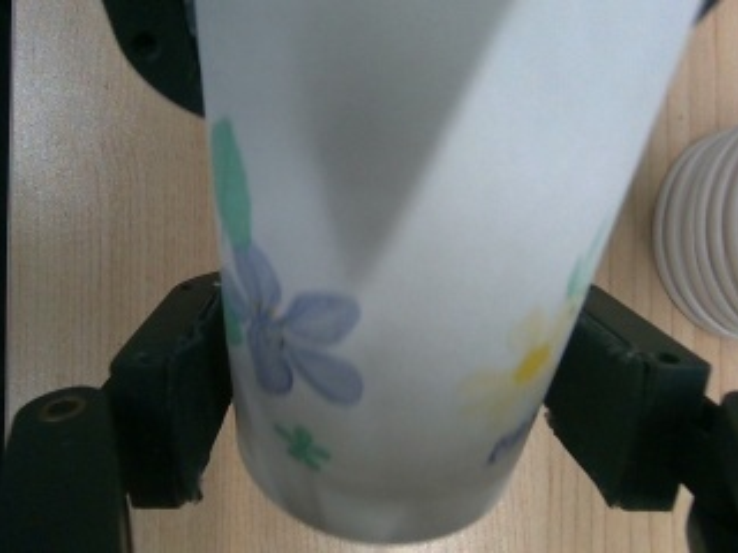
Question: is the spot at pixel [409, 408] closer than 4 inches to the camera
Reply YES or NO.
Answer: YES.

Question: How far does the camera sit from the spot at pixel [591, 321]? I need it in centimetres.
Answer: 8 centimetres.

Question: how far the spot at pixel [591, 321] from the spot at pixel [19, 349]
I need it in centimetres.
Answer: 13 centimetres.

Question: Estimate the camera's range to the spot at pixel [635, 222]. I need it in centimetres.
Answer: 17 centimetres.

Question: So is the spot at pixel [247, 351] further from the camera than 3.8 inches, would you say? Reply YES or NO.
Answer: NO.

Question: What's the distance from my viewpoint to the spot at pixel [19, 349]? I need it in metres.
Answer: 0.12 metres.

